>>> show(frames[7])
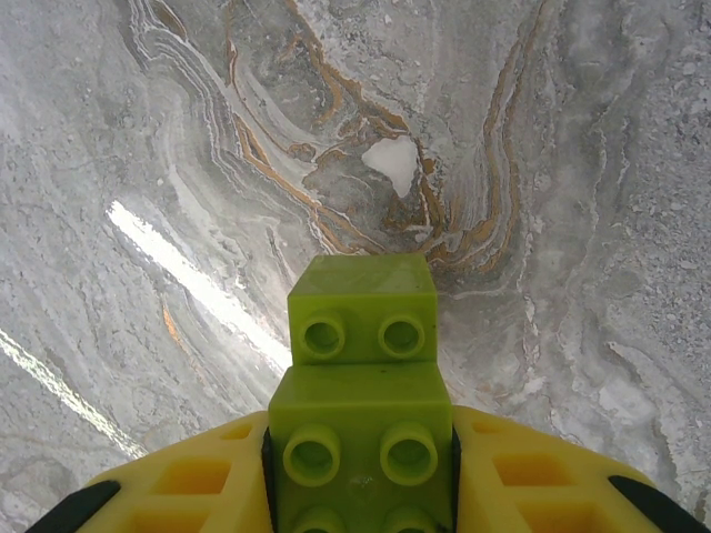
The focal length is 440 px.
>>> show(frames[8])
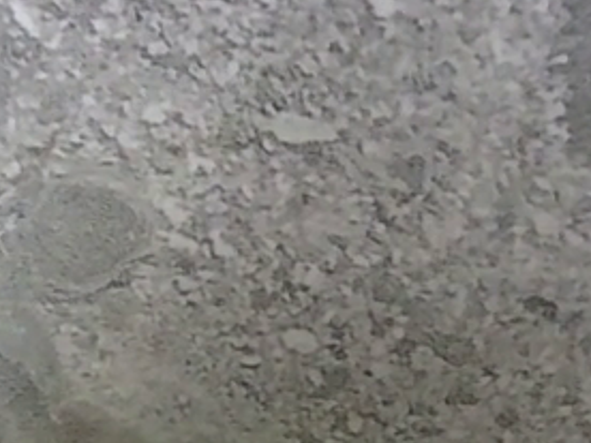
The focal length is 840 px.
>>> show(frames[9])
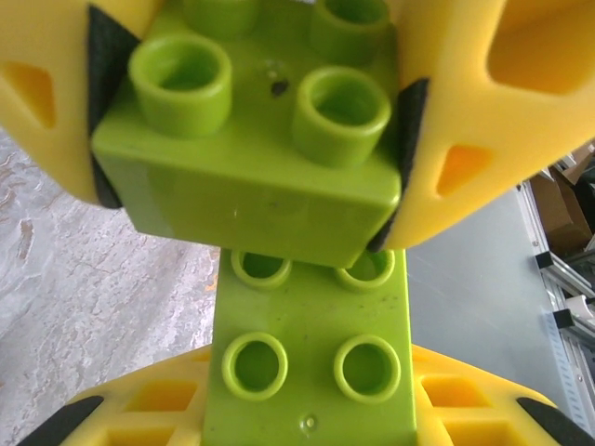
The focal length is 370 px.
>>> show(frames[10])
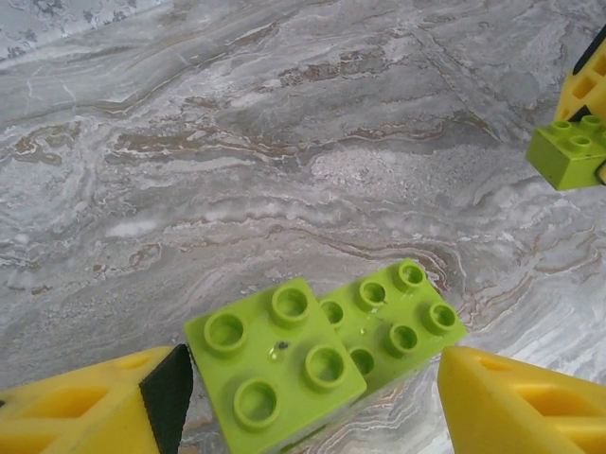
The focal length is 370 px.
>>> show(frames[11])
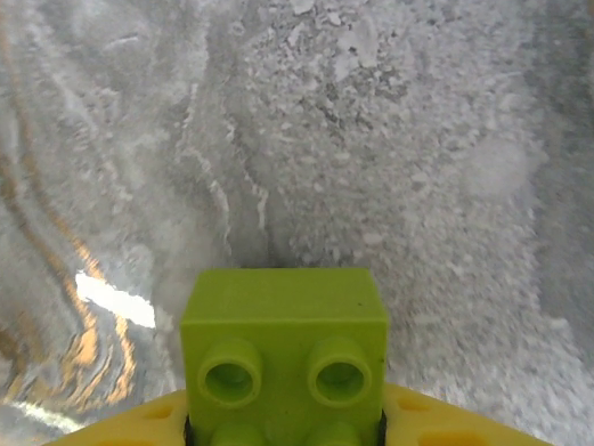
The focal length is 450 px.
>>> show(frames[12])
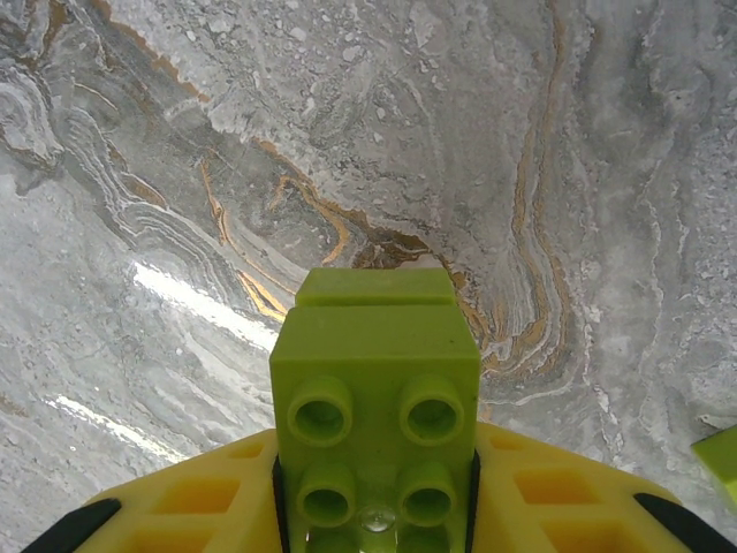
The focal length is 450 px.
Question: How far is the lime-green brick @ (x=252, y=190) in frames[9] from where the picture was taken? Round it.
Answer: 4 cm

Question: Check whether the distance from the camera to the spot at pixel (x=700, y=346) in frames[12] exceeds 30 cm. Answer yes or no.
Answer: no

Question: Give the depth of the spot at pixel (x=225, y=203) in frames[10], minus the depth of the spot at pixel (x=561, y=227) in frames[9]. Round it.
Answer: -268 cm

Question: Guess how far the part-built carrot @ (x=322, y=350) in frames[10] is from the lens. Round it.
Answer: 9 cm

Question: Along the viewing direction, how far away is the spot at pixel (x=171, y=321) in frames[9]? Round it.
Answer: 24 cm

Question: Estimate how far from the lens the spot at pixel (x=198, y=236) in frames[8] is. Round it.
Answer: 8 cm

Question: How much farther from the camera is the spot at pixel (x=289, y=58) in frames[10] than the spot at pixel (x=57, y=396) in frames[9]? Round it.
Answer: 19 cm

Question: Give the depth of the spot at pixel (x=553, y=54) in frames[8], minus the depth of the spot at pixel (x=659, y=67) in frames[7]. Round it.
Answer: -7 cm

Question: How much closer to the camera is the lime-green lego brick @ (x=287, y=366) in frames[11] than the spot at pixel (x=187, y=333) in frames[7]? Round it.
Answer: 11 cm

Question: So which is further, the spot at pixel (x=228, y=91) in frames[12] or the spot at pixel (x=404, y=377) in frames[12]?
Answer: the spot at pixel (x=228, y=91) in frames[12]

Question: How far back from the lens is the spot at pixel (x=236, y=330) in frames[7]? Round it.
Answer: 18 cm

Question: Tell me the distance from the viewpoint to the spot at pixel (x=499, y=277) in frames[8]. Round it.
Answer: 8 cm

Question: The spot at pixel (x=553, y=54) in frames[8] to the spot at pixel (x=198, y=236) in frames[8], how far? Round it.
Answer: 4 cm

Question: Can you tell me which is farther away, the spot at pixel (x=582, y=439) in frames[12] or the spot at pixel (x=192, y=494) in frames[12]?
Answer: the spot at pixel (x=582, y=439) in frames[12]

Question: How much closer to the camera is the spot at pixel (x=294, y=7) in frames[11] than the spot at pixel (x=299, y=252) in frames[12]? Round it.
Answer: 7 cm

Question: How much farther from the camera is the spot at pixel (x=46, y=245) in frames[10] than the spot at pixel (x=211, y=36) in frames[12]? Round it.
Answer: 11 cm

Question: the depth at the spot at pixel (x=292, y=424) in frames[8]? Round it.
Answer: 8 cm

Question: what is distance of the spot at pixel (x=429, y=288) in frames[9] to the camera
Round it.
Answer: 43 cm

